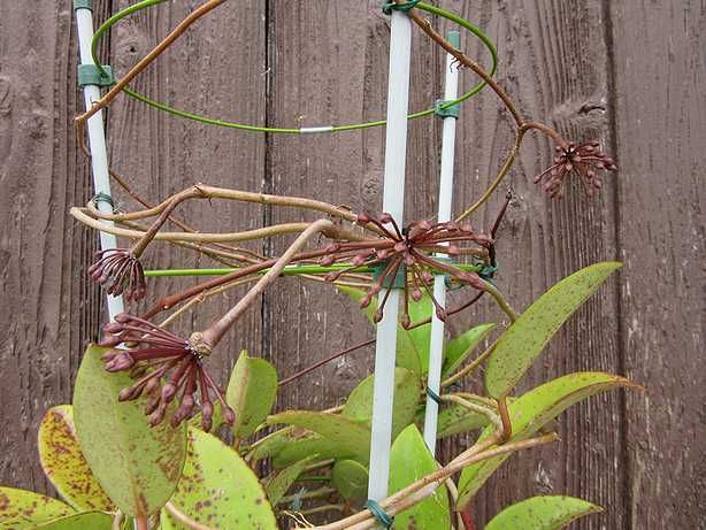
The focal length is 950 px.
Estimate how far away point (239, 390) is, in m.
0.670
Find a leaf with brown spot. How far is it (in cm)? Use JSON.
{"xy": [538, 417], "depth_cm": 55.4}
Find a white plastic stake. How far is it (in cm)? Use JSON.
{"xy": [396, 210], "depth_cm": 49.3}
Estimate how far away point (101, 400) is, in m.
0.438
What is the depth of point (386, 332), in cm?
49.2
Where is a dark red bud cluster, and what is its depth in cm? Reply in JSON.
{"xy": [162, 371], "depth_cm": 39.2}
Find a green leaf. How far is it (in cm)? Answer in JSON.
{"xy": [124, 440], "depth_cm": 44.5}
